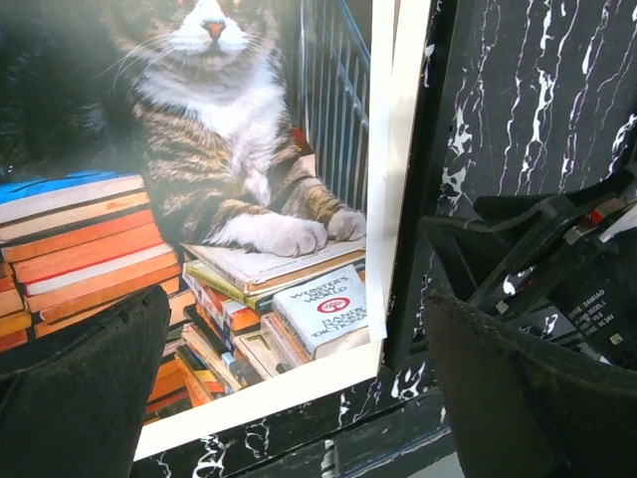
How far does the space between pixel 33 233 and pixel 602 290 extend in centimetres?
31.8

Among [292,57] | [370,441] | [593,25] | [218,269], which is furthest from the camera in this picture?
[370,441]

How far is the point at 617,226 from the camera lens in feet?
0.78

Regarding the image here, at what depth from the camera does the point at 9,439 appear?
6.6 cm

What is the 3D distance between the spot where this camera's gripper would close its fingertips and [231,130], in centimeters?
14.2

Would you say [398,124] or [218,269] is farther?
[398,124]

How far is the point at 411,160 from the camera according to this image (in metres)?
0.34

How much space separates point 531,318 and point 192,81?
48.1 cm

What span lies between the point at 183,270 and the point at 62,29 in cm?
14.5

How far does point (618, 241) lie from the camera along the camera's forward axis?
0.25 m

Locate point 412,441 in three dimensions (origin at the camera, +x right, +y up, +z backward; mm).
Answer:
(109, -236, -501)

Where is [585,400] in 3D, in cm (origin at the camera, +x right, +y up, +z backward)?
(4.1, -2.5, -6.7)

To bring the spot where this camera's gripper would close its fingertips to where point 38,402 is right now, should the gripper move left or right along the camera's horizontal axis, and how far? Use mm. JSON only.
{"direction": "left", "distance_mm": 42}

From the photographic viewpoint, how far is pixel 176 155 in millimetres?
244

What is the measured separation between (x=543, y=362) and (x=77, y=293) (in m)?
0.24

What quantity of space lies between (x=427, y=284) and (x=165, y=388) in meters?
0.24

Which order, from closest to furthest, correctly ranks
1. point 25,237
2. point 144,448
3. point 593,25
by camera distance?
point 25,237
point 144,448
point 593,25

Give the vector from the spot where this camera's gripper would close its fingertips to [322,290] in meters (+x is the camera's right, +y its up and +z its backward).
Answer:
(0.012, -0.021, -0.190)

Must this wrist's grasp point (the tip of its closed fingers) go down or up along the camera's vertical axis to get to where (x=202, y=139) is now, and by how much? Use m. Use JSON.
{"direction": "up", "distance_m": 0.077}

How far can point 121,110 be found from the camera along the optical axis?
221 millimetres

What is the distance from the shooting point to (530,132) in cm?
40.2

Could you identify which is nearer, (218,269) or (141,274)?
(141,274)

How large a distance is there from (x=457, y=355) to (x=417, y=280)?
0.28 m

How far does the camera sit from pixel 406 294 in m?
0.39

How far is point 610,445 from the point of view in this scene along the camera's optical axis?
6.2 cm

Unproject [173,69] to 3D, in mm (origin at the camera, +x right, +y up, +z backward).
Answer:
(-77, 91, -227)
